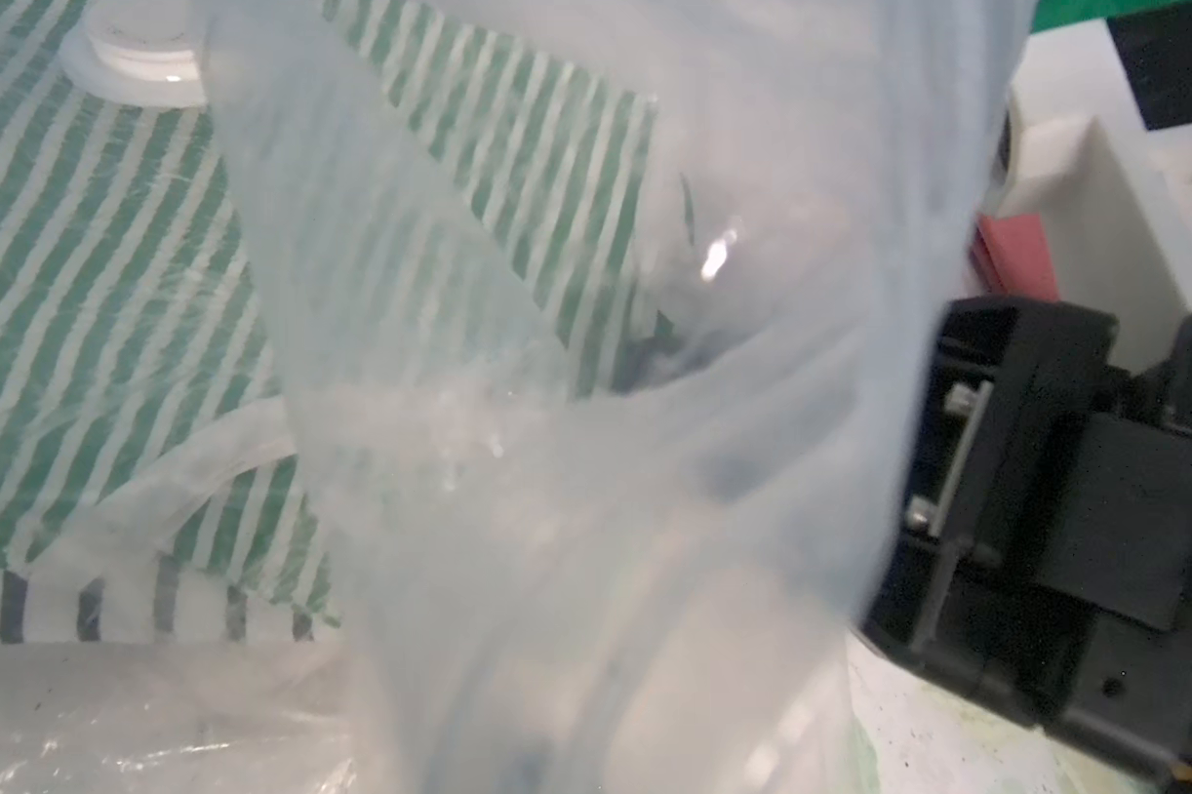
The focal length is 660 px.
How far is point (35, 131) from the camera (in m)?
0.218
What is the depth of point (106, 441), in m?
0.193
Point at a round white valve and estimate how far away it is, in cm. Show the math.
Position in the image: (141, 44)
Endpoints: (59, 45), (196, 45)
Size in the image = 196 − 59 = 137 px
Actual size ≈ 4.6 cm
Depth = focal length × actual size ÷ size in the image = 660 × 4.6 ÷ 137 = 22.2 cm
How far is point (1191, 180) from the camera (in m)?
0.130
